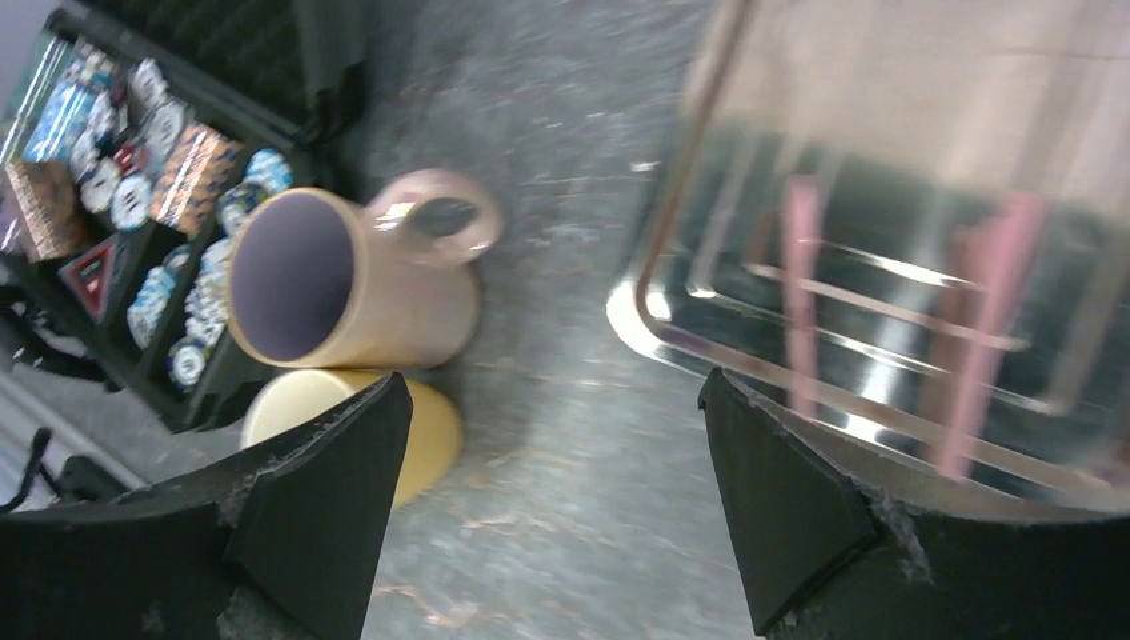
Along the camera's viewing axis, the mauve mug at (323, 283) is 34 cm out.
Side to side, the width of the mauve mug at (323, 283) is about 8 cm.
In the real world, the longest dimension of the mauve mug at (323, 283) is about 13 cm.
